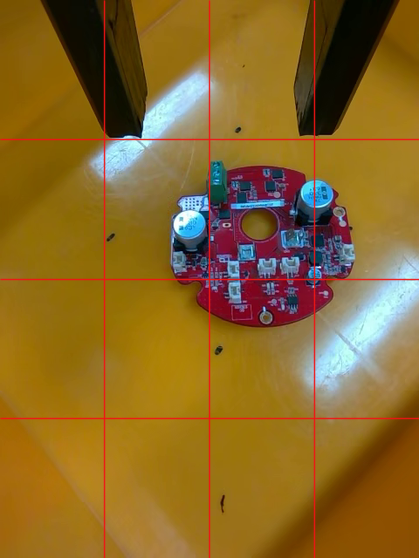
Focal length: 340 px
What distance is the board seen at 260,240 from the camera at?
6.9 in
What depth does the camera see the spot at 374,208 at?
7.2 in
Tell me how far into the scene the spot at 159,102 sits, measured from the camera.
8.0 in
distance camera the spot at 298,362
6.7 in
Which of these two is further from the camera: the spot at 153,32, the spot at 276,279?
the spot at 153,32
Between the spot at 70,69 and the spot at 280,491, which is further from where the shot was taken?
the spot at 70,69
